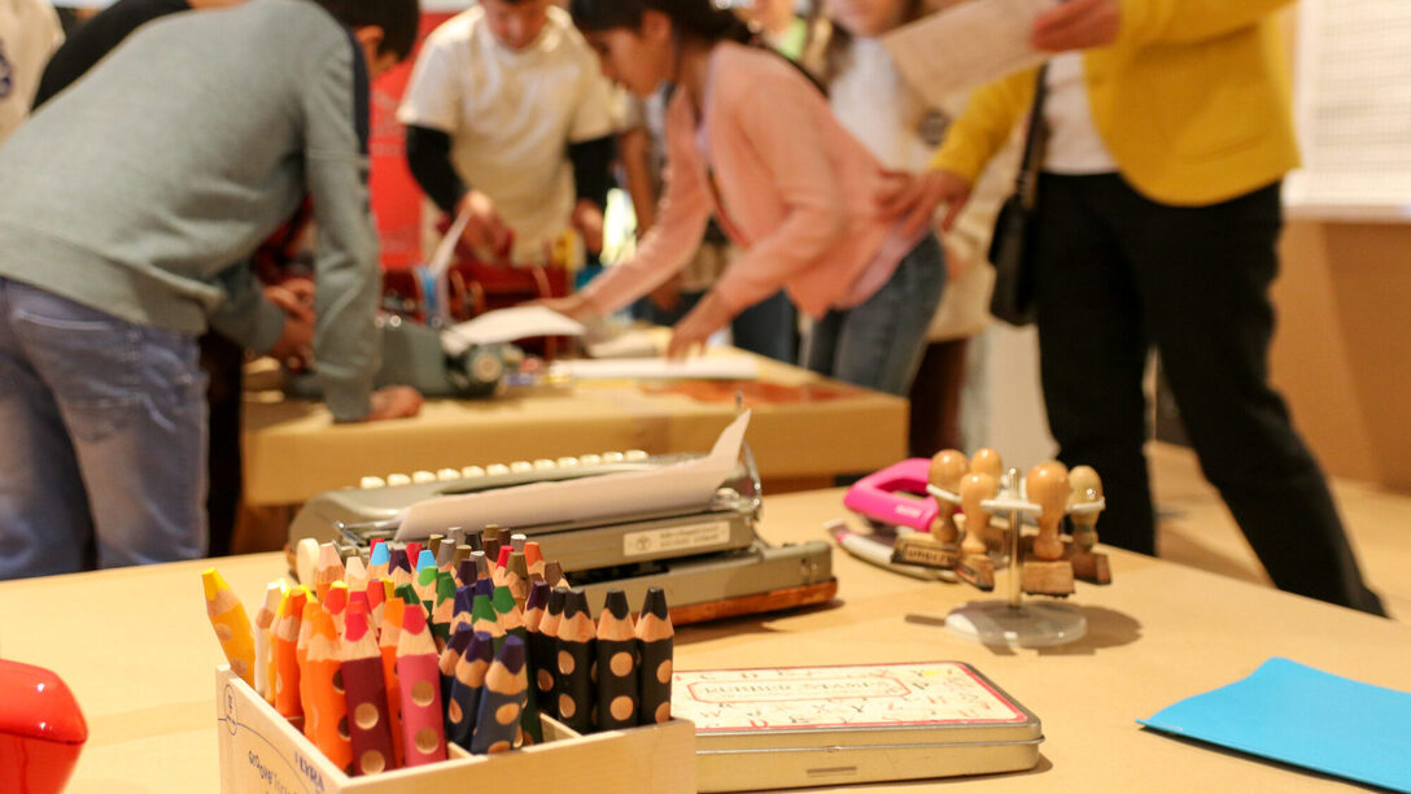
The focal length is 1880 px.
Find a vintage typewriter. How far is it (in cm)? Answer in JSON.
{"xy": [607, 544], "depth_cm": 111.6}
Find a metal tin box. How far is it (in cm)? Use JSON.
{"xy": [850, 724], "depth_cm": 91.3}
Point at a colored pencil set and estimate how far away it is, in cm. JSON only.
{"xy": [444, 654], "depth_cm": 74.1}
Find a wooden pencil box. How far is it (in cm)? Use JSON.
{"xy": [462, 772], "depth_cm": 72.3}
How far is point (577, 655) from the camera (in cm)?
75.5
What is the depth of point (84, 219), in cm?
160.9
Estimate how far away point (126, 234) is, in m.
1.629
